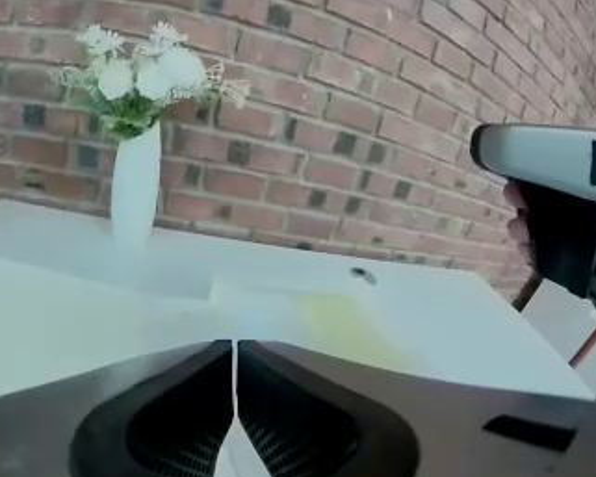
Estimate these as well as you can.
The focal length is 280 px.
> Range to pixel (346,97)?
47.0 centimeters.
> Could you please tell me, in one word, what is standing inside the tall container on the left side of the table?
Flowers
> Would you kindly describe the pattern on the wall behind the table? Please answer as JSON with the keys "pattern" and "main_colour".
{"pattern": "brick", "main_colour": "red"}
> Pixel (333,292) vs pixel (327,310): is the first one farther from the camera?
Yes.
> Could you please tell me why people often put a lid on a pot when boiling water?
To trap heat so it boils faster
> Does pixel (344,134) lie beyond 20 centimeters of the camera?
Yes.
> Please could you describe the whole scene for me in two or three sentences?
A white table stands in front of a brick wall, with white flowers and greenery in a slender white vase on the left. A pale yellow patch is visible on the tabletop, and a hand at the right holds a black and light-coloured device. The dark jaws of a gripper fill the bottom of the view.
> Would you say pixel (132,17) or the point near (45,316) is farther from the camera?
Pixel (132,17).
